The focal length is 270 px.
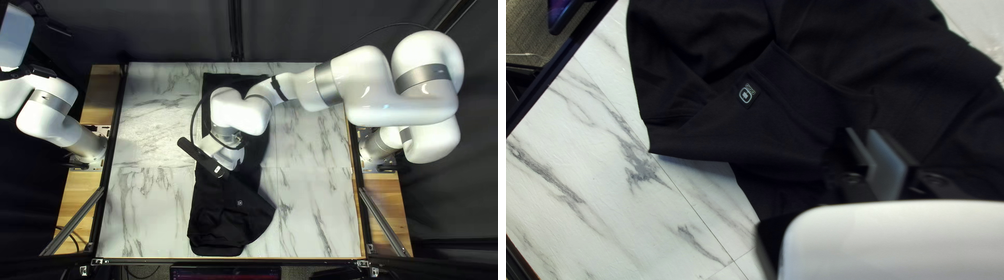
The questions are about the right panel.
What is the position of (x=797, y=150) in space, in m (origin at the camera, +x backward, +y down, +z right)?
(-0.245, 0.008, 0.045)

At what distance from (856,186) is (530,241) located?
0.464m

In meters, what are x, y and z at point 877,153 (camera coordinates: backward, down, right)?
(-0.142, 0.006, 0.068)

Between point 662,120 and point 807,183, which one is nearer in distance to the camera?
point 807,183

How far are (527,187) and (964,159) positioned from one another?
0.501m

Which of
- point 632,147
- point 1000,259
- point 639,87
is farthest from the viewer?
point 632,147

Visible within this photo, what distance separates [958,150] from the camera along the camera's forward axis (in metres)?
0.224

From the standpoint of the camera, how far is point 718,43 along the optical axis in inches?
9.86

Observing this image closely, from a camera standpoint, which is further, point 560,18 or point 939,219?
point 560,18

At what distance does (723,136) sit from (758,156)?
0.131ft

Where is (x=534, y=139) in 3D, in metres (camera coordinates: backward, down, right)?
(-0.356, -0.003, -0.277)

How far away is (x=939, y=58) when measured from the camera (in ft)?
0.704

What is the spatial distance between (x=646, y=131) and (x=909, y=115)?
26.3 centimetres

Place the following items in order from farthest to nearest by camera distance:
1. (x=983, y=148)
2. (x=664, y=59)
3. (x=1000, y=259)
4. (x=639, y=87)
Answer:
(x=639, y=87) → (x=664, y=59) → (x=983, y=148) → (x=1000, y=259)

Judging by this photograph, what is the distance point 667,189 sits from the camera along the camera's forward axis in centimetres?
31.7

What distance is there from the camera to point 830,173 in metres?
0.131

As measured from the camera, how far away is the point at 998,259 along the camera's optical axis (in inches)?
2.50

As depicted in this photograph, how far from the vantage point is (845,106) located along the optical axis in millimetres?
229

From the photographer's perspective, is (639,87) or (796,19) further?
(639,87)

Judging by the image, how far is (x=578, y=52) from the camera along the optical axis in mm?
321

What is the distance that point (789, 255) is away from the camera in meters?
0.070

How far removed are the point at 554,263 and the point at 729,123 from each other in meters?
0.336

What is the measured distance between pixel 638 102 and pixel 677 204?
0.123m
